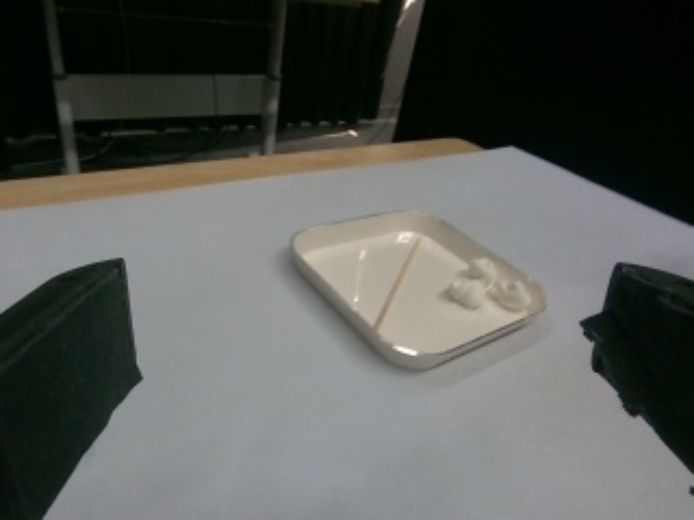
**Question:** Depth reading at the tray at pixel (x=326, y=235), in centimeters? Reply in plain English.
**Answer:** The tray at pixel (x=326, y=235) sits about 37.6 cm away.

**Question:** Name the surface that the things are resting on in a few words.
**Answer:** A white-covered table with a wooden edge

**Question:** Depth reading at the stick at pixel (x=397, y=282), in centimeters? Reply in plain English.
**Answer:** Approximately 35.6 cm.

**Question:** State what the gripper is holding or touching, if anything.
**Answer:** The gripper is not holding or touching anything.

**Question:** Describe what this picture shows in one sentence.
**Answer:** A shallow white tray holding a thin wooden stick and a few small white lumps sits on a white surface between two dark gripper fingers.

